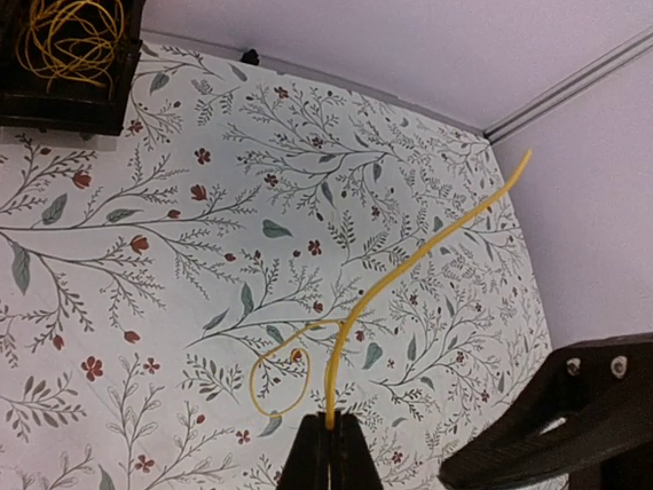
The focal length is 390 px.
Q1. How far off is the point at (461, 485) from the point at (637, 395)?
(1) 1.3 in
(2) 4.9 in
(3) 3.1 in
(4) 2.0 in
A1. 4

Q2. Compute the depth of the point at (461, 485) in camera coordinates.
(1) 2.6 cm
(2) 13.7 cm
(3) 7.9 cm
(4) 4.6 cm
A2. 3

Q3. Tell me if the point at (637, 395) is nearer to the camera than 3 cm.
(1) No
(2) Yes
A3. 1

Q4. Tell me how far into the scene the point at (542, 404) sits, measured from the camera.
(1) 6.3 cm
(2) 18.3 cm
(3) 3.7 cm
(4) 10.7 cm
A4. 4

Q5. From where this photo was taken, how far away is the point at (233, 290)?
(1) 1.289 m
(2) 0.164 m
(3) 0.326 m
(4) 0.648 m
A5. 3

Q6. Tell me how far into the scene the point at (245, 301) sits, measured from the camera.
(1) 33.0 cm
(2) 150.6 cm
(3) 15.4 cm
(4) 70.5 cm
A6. 1

